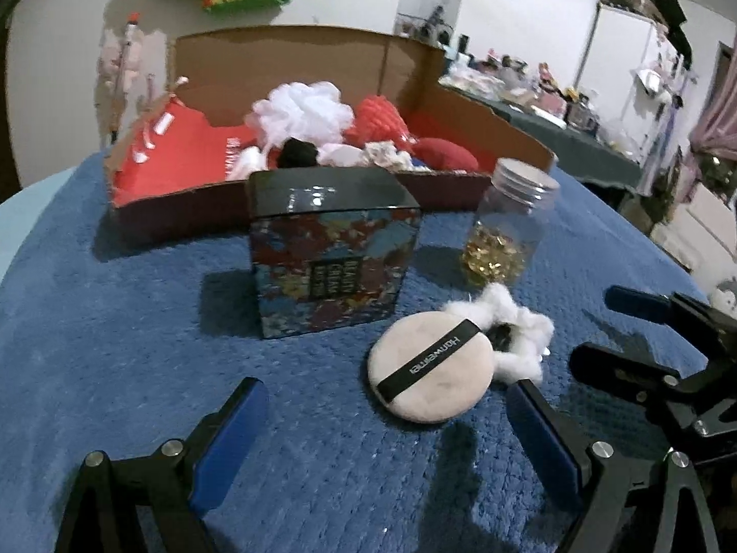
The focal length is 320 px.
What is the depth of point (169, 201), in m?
0.14
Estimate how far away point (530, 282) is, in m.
0.21
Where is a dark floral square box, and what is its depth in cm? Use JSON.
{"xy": [333, 256], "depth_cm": 12.2}
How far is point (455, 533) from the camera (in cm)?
9.1
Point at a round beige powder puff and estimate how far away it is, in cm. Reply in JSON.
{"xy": [430, 366], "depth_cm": 12.7}
